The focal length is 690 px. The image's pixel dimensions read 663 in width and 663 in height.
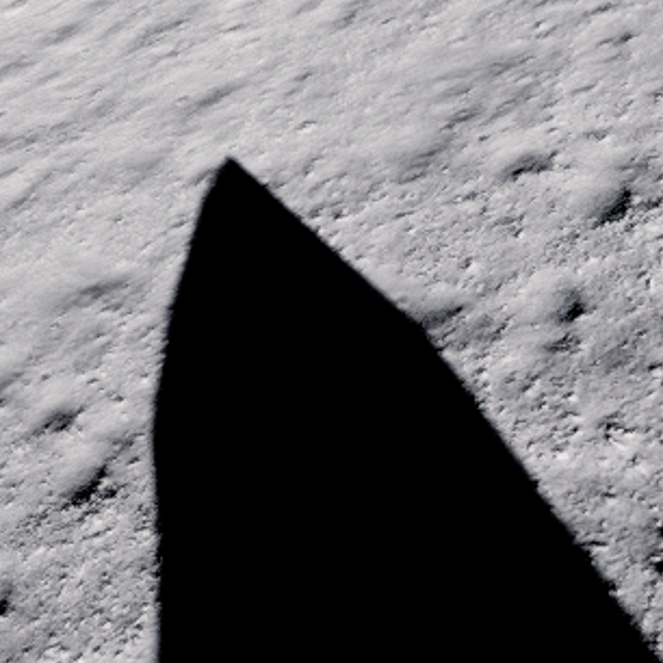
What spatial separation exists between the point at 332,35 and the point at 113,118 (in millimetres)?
3822

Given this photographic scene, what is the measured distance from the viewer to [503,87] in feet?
29.2

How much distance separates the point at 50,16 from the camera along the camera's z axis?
14.1 m

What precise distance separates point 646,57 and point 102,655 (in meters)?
8.39

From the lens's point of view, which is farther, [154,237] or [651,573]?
[154,237]

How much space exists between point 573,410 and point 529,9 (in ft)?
20.4

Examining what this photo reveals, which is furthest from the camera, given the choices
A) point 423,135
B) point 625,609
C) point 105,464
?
point 423,135

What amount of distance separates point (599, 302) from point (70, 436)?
533cm

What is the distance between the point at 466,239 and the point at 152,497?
412cm

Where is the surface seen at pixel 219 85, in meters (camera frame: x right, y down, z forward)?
(-1.86, -3.98, 10.92)

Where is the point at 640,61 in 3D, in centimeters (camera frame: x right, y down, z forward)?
(336, -305, 846)

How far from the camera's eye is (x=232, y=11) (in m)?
12.4

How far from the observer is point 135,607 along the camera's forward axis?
5741mm

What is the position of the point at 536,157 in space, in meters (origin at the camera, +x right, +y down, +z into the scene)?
(2.13, -1.91, 7.99)

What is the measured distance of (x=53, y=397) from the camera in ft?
24.8

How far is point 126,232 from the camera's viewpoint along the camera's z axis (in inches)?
362

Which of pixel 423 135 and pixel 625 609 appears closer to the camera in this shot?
pixel 625 609

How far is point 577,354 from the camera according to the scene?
637 cm

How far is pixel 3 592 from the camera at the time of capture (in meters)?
6.09

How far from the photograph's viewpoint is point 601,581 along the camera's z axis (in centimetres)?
516

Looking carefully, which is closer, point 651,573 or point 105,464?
point 651,573

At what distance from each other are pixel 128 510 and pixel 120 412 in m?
1.20

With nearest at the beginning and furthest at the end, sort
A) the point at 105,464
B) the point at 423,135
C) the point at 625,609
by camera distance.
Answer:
the point at 625,609 → the point at 105,464 → the point at 423,135
